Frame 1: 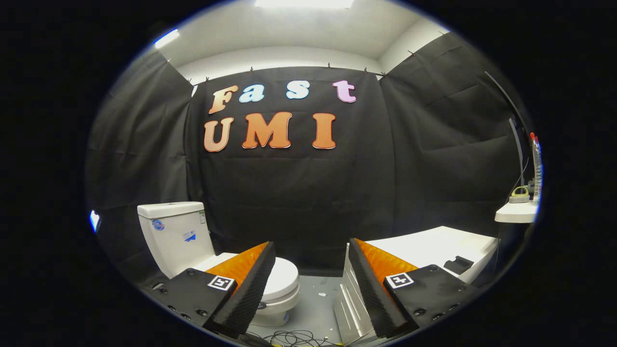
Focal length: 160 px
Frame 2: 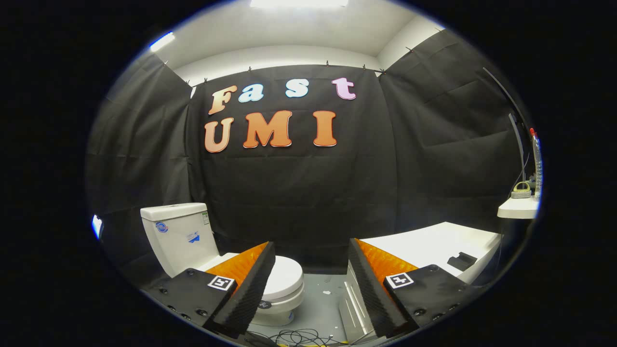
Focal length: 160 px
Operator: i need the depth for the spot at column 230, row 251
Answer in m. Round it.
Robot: 1.13 meters.
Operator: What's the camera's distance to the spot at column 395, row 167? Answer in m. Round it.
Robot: 1.09 meters.
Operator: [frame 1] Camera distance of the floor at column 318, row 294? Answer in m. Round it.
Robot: 0.65 meters.
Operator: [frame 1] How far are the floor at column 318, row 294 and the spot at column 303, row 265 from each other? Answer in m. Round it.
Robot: 0.43 meters.
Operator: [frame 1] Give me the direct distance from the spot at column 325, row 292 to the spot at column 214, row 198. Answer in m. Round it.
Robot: 1.14 meters.
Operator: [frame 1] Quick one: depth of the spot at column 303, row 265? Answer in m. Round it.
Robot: 1.06 meters.
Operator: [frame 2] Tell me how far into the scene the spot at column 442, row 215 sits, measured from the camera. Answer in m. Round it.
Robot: 0.76 meters.
